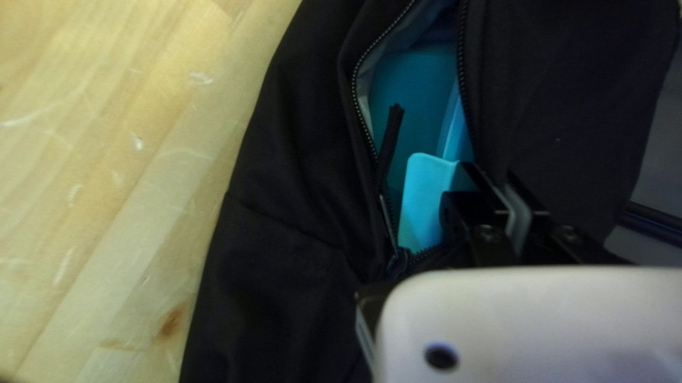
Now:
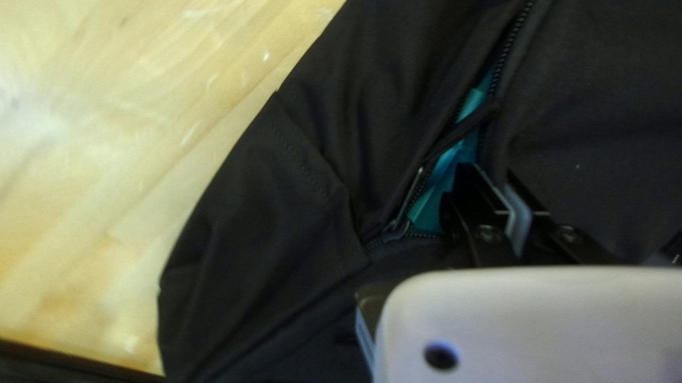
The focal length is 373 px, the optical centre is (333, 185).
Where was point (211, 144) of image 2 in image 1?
[98, 267]
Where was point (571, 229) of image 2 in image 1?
on the gripper
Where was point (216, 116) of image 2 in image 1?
[94, 232]
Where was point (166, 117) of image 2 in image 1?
[21, 254]
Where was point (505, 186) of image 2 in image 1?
on the gripper
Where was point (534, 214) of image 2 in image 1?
on the gripper
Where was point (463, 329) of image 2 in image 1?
on the gripper
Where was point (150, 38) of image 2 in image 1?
out of view
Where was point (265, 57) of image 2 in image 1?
[140, 144]
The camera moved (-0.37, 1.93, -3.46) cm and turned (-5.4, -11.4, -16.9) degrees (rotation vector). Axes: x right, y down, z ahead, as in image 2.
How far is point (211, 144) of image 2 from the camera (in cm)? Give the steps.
Match in image 1: (98, 267)
Lens distortion: small
Without the rotation = (98, 267) rotated by (5.4, 11.4, 16.9) degrees = (185, 171)
Parallax in y = 171 - 144 = 27 px
Pixels from centre = 171 - 185 = -14 px
Depth = (focal length * move down - pixels from centre * move ahead) / parallax = (373 * 1.93 - (-14) * (-3.46)) / 27 = (719.89 - 48.44) / 27 = 671.45 / 27 = 24.9 cm
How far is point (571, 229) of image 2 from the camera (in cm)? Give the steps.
Match in image 1: it moves with the camera, so can't triangulate
Depth ≈ 12.2 cm
